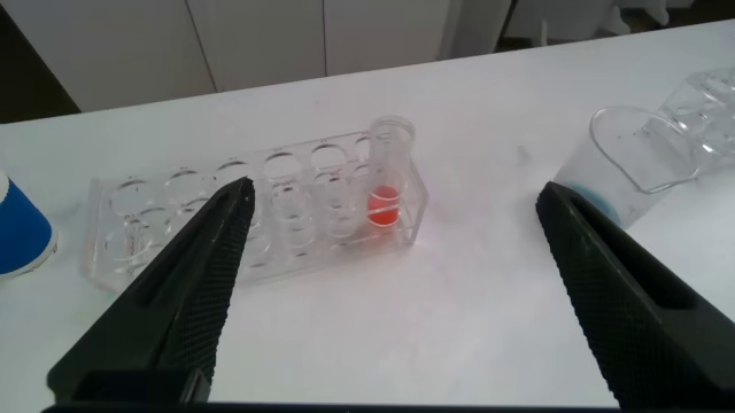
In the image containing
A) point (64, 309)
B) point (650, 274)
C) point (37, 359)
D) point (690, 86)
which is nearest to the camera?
point (650, 274)

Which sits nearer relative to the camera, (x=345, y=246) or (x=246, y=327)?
(x=246, y=327)

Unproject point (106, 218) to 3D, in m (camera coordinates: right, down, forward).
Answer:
(-0.178, 0.009, 0.256)

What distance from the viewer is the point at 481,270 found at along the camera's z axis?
321mm

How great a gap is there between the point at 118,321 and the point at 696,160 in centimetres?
35.7

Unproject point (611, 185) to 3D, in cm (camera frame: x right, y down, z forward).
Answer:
(18.6, -1.5, 27.4)

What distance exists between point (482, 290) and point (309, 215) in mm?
159

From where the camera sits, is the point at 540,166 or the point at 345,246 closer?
the point at 345,246

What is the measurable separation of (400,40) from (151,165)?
3.110ft

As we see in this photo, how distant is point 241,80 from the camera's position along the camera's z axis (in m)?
1.31

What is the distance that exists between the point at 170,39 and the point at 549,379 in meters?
1.24

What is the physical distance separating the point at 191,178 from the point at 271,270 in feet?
0.32

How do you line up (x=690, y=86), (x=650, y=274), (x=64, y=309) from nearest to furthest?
(x=650, y=274) → (x=64, y=309) → (x=690, y=86)

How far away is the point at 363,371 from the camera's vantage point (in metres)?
0.27

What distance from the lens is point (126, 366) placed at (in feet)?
0.20

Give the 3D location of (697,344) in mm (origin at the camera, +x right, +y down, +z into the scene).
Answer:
(61, 25, 66)

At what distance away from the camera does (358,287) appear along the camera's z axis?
30.8 centimetres

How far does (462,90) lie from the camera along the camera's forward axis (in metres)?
0.46

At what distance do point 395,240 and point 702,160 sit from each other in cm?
36.4

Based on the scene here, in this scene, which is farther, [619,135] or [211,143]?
[211,143]

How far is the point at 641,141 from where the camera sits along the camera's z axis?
0.955ft

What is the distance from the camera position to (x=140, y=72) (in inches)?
41.62

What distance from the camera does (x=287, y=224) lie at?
272mm
